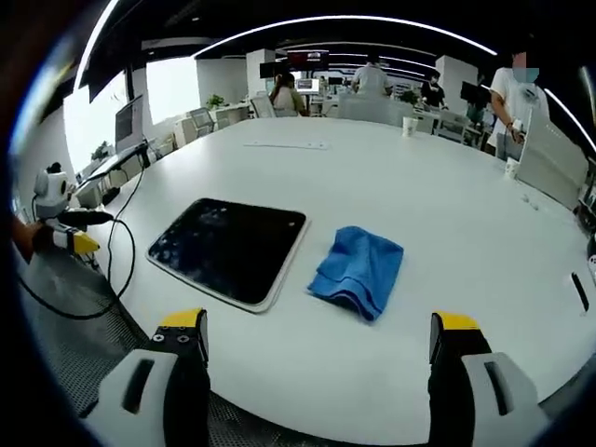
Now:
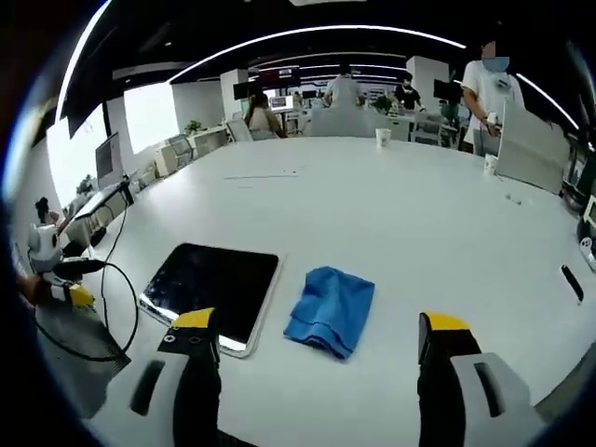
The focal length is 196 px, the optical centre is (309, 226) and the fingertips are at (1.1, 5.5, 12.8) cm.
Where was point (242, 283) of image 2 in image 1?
[265, 238]
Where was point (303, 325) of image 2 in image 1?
[329, 282]
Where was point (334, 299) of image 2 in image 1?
[365, 259]
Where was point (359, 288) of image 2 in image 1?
[388, 251]
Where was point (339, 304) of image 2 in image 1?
[369, 264]
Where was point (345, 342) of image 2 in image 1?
[375, 301]
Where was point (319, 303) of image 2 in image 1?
[348, 261]
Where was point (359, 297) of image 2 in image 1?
[388, 260]
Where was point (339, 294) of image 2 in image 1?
[369, 254]
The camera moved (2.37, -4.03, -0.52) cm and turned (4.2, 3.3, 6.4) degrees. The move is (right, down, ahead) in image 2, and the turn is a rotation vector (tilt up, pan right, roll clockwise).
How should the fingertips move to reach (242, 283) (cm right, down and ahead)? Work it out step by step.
In image 1: (265, 238)
Lens distortion: too large to triangulate
Depth by eye ≈ 25.7 cm
Right of the camera ≈ -9.4 cm
Down from the camera ≈ 8.1 cm
From the fingertips = (right, down, depth) - fingertips = (-9.4, 8.1, 25.7) - (1.1, 5.5, 12.8) = (-10.5, 2.6, 12.9) cm
Would closing now pinch that exact spot? no
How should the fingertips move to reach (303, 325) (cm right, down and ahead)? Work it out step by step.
In image 1: (329, 282)
Lens distortion: too large to triangulate
Depth by eye ≈ 20.2 cm
Right of the camera ≈ -0.7 cm
Down from the camera ≈ 11.3 cm
From the fingertips = (right, down, depth) - fingertips = (-0.7, 11.3, 20.2) - (1.1, 5.5, 12.8) = (-1.8, 5.8, 7.4) cm
Would closing now pinch that exact spot? no
